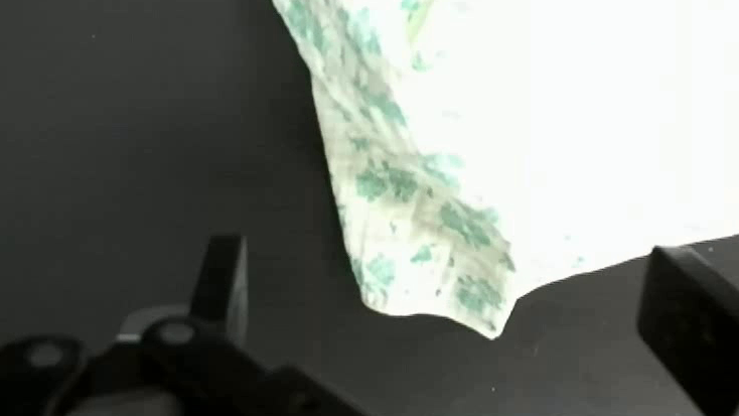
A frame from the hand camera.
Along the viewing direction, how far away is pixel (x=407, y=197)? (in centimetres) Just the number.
32.6
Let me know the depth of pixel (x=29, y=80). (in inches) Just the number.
11.8
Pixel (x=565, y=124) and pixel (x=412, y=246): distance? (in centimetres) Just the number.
8.9
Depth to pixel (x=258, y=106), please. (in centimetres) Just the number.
31.2
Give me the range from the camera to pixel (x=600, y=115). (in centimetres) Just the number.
30.0
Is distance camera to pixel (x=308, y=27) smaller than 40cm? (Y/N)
Y
